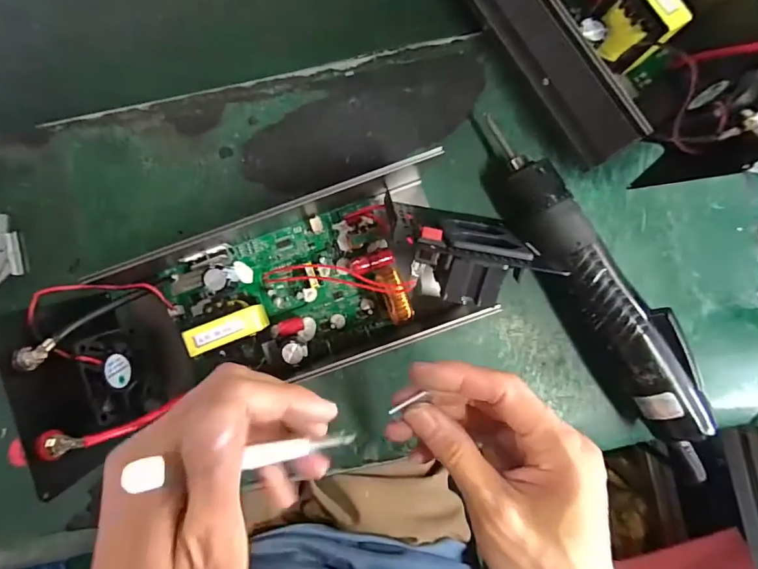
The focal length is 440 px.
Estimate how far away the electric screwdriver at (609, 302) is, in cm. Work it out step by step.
Edge pixels: (482, 117), (708, 439)
True span across the line of sight ≈ 25.5 cm
Span in the image = sqrt((708 - 482)^2 + (439 - 117)^2) = 393 px
Distance = focal length * true span / span in the image = 440 * 25.5 / 393 = 28.5 cm
